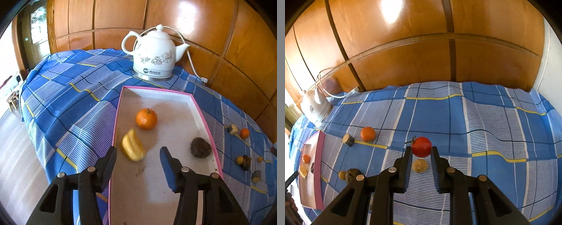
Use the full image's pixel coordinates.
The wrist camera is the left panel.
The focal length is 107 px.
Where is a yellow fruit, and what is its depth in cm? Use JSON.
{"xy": [133, 147], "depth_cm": 15.4}
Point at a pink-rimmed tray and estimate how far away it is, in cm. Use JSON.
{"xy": [204, 121], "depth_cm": 20.3}
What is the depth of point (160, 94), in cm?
26.2
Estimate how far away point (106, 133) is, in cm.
18.1
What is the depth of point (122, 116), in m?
0.217
